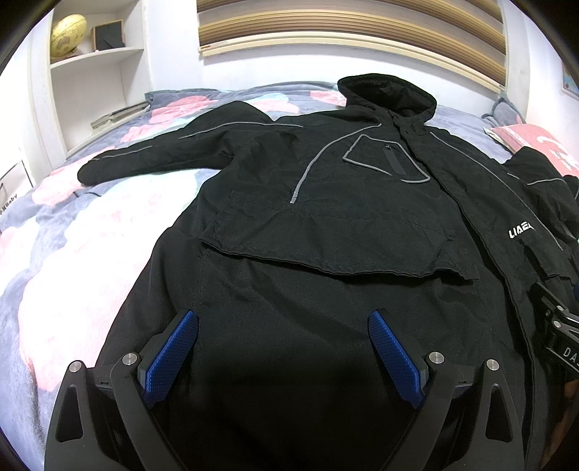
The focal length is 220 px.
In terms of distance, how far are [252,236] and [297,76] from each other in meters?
0.889

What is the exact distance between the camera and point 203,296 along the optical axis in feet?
0.332

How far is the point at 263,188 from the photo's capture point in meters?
0.140

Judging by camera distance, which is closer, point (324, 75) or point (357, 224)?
point (357, 224)

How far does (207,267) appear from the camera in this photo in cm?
10.9

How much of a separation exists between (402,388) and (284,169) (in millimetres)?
162

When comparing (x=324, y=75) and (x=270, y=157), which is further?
(x=324, y=75)

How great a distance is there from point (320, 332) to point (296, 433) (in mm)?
44

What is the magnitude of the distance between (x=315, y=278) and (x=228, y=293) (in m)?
0.042

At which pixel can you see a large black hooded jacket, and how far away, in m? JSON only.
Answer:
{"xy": [325, 225], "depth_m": 0.120}

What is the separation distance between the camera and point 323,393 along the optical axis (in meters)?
0.072

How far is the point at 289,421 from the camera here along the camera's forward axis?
6.4 centimetres

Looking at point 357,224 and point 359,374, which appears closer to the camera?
point 359,374

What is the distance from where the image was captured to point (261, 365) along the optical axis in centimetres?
8.0

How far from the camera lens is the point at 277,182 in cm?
15.2

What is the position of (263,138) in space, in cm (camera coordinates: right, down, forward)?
(-1.9, -9.2, 17.8)

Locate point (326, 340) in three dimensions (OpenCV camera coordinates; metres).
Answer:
(0.017, 0.040, 0.087)

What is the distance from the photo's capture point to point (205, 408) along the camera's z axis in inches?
2.54
